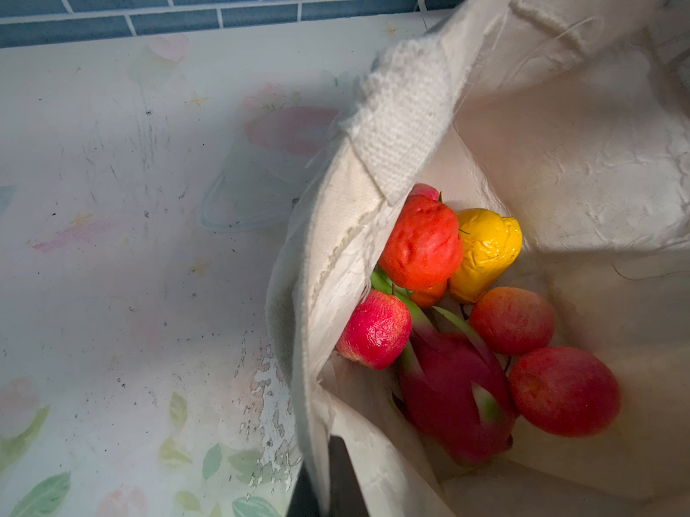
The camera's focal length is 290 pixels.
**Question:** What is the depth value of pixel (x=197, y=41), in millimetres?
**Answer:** Its depth is about 425 mm.

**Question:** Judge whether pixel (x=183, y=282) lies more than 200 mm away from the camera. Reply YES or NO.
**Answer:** YES

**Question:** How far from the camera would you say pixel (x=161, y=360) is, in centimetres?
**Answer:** I'd say 26.8 cm.

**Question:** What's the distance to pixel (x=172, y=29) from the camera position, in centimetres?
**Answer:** Its depth is about 44.3 cm.

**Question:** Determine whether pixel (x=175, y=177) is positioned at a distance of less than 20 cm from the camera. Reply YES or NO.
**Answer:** NO

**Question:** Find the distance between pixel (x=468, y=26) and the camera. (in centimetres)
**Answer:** Its depth is about 9.7 cm.

